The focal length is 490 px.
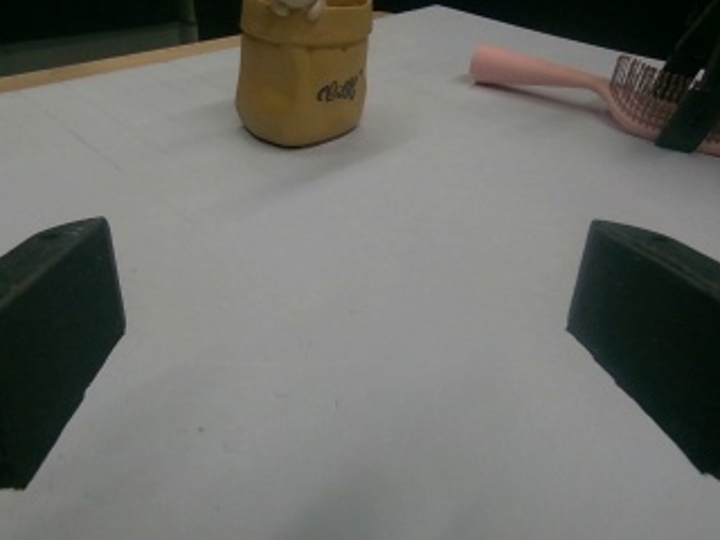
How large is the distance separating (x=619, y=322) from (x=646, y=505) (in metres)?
0.090

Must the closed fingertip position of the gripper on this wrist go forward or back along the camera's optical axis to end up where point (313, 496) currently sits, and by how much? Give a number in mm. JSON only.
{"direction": "forward", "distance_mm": 27}

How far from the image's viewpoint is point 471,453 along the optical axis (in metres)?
0.151

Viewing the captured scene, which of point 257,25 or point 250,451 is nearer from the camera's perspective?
point 250,451

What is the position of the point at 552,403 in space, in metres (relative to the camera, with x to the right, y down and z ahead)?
(0.064, 0.045, 0.169)

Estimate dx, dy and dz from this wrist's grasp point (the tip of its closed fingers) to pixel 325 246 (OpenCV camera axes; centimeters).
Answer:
(-1.3, -0.6, 11.8)

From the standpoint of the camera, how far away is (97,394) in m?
0.151

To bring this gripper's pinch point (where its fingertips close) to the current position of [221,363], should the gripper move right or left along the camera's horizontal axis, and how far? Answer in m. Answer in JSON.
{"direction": "left", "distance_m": 0.045}

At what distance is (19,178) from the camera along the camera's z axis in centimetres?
24.5

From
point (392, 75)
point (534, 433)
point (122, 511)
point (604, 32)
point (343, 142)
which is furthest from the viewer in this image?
point (604, 32)

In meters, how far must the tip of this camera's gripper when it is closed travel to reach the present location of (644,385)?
0.060

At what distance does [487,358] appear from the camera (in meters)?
0.182

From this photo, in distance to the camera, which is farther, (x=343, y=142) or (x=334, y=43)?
(x=343, y=142)

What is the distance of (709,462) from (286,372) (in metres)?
0.121

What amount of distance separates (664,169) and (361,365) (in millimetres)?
265

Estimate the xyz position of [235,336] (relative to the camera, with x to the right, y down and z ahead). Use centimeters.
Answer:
(-4.6, 2.4, 17.6)

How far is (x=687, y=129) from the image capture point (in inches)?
13.32

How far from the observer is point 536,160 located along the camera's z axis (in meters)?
0.318

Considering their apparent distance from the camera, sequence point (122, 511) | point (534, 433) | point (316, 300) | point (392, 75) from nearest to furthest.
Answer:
point (122, 511), point (534, 433), point (316, 300), point (392, 75)

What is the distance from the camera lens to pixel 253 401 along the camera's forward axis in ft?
0.511

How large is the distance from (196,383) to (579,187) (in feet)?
0.793

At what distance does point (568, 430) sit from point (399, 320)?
0.224 feet

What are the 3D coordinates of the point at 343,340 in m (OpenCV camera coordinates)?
(-0.007, 0.026, 0.181)

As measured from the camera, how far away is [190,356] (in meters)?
0.167

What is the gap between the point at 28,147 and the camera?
0.272 m

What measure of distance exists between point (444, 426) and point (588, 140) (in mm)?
272
